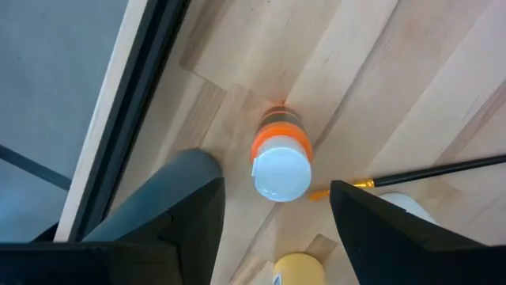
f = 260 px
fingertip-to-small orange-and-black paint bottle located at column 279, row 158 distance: 1.3 centimeters
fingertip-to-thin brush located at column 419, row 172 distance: 16.0 centimeters
